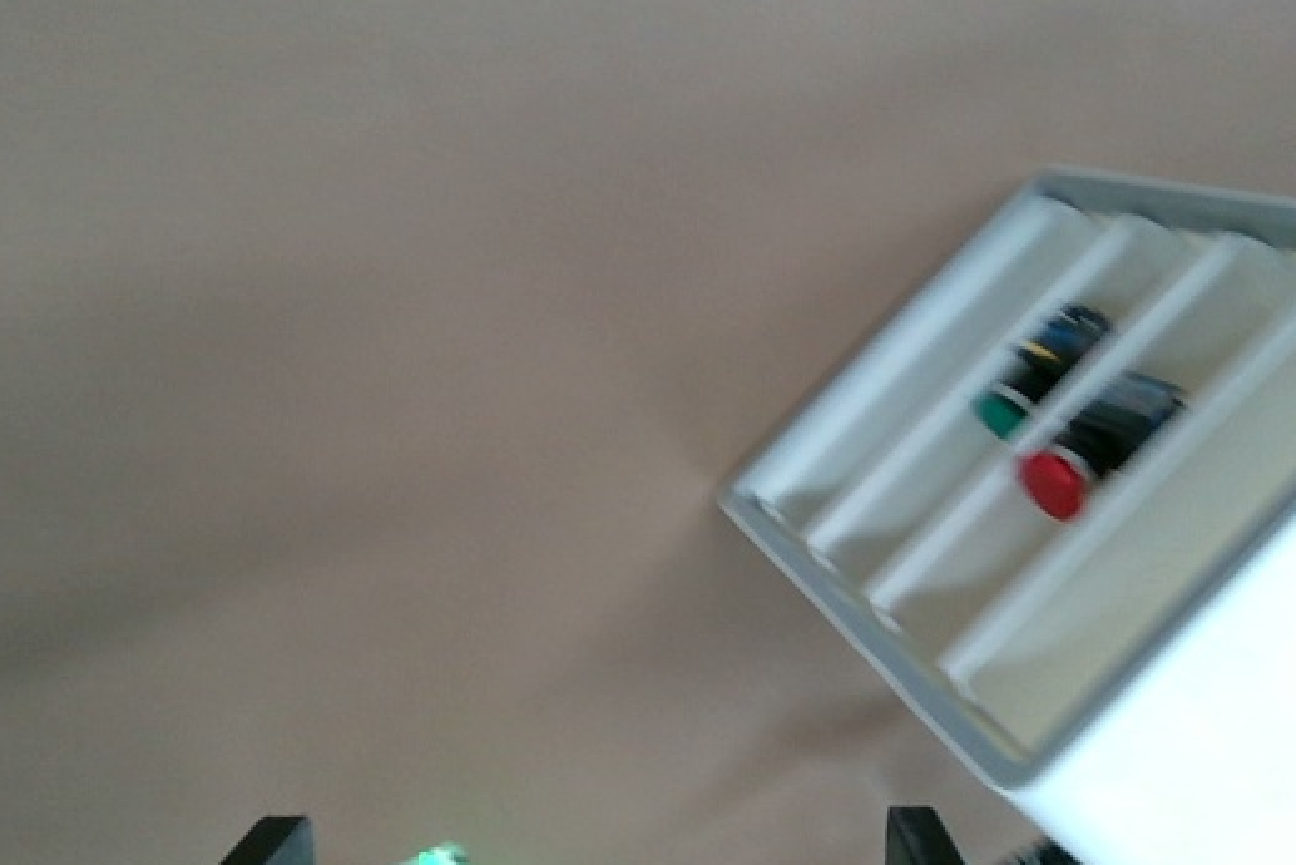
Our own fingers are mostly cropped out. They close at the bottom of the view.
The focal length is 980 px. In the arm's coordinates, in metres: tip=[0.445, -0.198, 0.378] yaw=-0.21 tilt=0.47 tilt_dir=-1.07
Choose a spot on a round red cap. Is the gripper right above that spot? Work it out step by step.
Round red cap: at (1061, 482)
Going straight down, the gripper lands at: (410, 291)
Offset right in the picture ≈ 0.268 m
Offset up in the picture ≈ -0.071 m
Picture right, in the arm's axes = (cos(yaw), sin(yaw)) = (cos(-0.21), sin(-0.21)) = (0.978, -0.208)
Picture up, in the arm's axes = (-sin(yaw), cos(yaw)) = (0.208, 0.978)
Move = offset right × picture right + offset up × picture up = 0.268 × (0.978, -0.208) + (-0.071) × (0.208, 0.978) = (0.247, -0.125) m
Goal = tip + move = (0.445, -0.198) + (0.247, -0.125) = (0.692, -0.323) m
Length of the move = √(0.247² + (-0.125)²) = 0.277 m
Lined up (within 0.02 m)? 0.277 ≥ 0.02, so no
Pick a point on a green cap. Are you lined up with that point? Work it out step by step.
Green cap: at (1029, 384)
Going straight down, the gripper lands at: (410, 291)
Offset right in the picture ≈ 0.298 m
Offset up in the picture ≈ -0.051 m
Picture right, in the arm's axes = (cos(yaw), sin(yaw)) = (cos(-0.21), sin(-0.21)) = (0.978, -0.208)
Picture up, in the arm's axes = (-sin(yaw), cos(yaw)) = (0.208, 0.978)
Move = offset right × picture right + offset up × picture up = 0.298 × (0.978, -0.208) + (-0.051) × (0.208, 0.978) = (0.281, -0.112) m
Goal = tip + move = (0.445, -0.198) + (0.281, -0.112) = (0.726, -0.310) m
Length of the move = √(0.281² + (-0.112)²) = 0.302 m
Lined up (within 0.02 m)? 0.302 ≥ 0.02, so no
